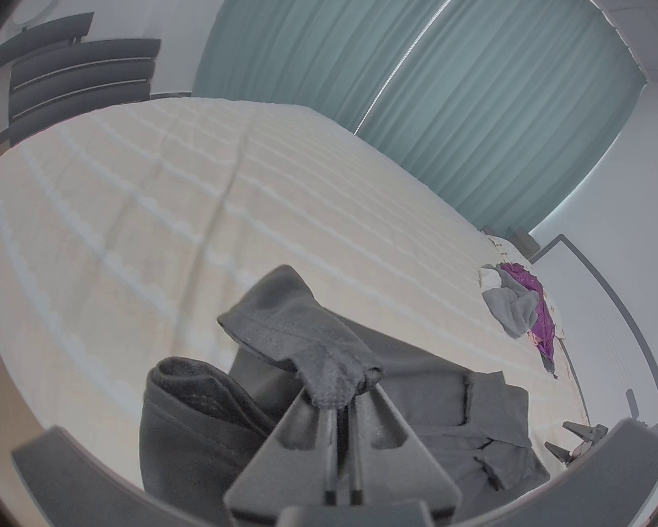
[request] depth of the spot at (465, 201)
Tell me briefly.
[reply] Along the camera's viewing axis, the spot at (465, 201) is 140.0 centimeters out.
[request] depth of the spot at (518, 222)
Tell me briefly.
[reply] Along the camera's viewing axis, the spot at (518, 222) is 134.5 centimeters out.
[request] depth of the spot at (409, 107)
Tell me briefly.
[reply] Along the camera's viewing axis, the spot at (409, 107) is 114.3 centimeters out.
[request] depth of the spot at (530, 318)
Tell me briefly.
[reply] Along the camera's viewing axis, the spot at (530, 318) is 41.3 centimeters out.
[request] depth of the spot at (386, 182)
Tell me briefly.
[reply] Along the camera's viewing axis, the spot at (386, 182) is 68.6 centimeters out.
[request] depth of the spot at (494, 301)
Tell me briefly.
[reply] Along the camera's viewing axis, the spot at (494, 301) is 44.4 centimeters out.
